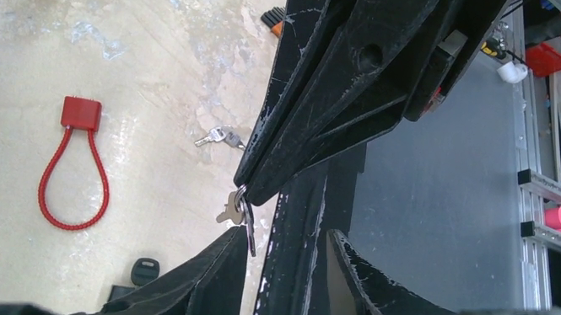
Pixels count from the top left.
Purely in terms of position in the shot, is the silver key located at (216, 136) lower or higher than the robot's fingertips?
Higher.
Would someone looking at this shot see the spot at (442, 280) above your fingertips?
No.
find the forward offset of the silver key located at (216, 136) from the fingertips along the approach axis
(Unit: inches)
10.4 inches.
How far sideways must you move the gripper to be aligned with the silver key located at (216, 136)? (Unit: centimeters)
10.4 centimeters left.
